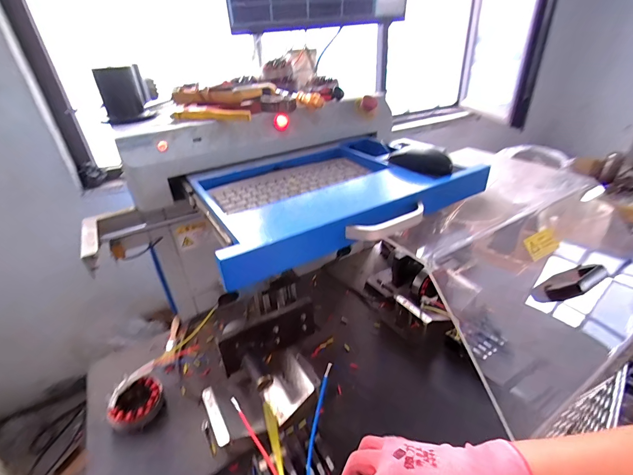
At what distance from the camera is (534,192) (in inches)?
60.45

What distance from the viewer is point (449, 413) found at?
21.25 inches

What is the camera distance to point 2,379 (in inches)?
54.51

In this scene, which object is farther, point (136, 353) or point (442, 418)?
point (136, 353)

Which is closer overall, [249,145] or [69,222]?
[249,145]

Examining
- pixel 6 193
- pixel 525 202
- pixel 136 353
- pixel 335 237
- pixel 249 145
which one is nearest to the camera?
pixel 335 237

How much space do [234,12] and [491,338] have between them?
0.889 metres

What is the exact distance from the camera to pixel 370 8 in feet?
2.853

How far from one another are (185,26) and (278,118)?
0.785 metres

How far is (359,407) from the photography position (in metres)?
0.583

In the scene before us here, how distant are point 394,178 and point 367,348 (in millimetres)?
367

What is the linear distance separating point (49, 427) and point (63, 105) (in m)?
1.299

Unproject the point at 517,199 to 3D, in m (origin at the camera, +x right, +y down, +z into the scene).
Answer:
(0.946, -0.177, 1.518)

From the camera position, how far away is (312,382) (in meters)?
0.559

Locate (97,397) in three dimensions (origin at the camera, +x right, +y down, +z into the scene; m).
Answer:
(-0.424, 0.311, 0.626)

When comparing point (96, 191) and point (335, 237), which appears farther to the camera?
point (96, 191)

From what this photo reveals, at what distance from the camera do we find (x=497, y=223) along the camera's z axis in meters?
1.496

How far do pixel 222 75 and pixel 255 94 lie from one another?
70.3cm

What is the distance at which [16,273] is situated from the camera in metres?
1.260

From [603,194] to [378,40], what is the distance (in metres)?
1.274

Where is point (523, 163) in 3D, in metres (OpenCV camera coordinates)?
(0.991, -0.355, 1.544)

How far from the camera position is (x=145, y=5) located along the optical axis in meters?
1.107

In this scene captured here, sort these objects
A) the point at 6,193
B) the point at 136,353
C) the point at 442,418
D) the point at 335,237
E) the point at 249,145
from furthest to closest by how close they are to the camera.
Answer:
the point at 6,193
the point at 136,353
the point at 249,145
the point at 442,418
the point at 335,237
